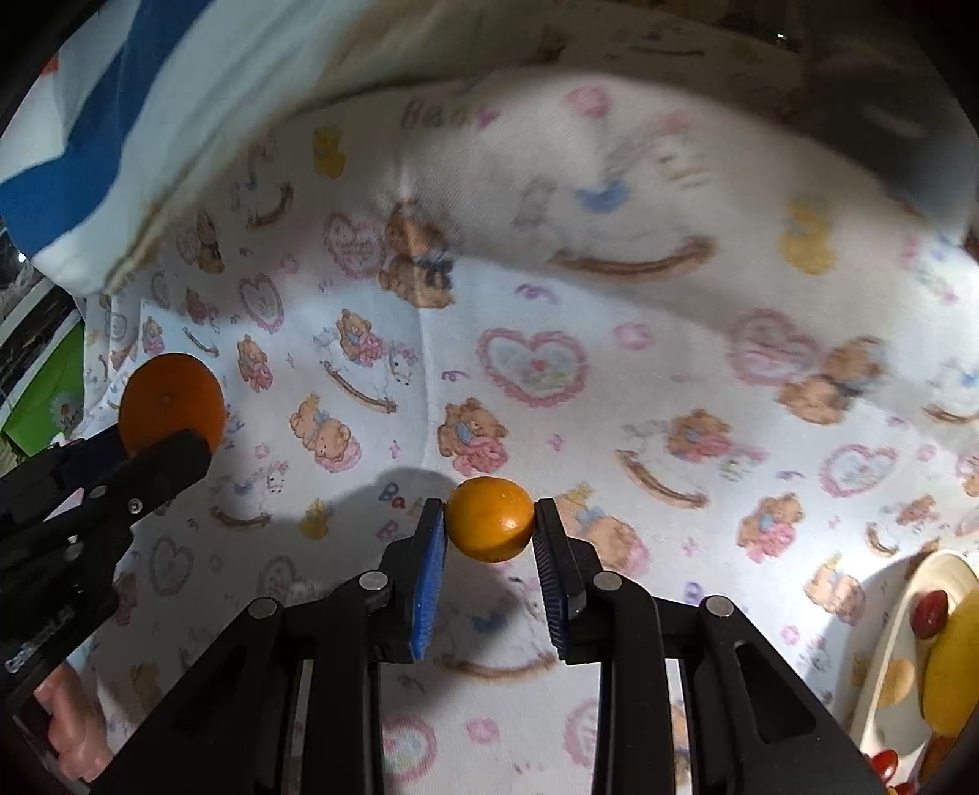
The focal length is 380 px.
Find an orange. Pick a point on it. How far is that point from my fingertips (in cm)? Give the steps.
Where the fingertips would meet: at (492, 515), depth ≈ 12.9 cm
Orange: at (487, 514), depth ≈ 11.0 cm
Ahead = object depth − fingertip depth = 11.0 − 12.9 = -1.9 cm
Right of the fingertips ≈ -0.1 cm
Down from the fingertips ≈ -0.6 cm
Total distance = √(ahead² + right² + down²) = √((-1.9)² + (-0.1)² + (-0.6)²) = 2.0 cm
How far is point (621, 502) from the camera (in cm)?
13.8
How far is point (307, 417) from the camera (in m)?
0.177
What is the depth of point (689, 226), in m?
0.069
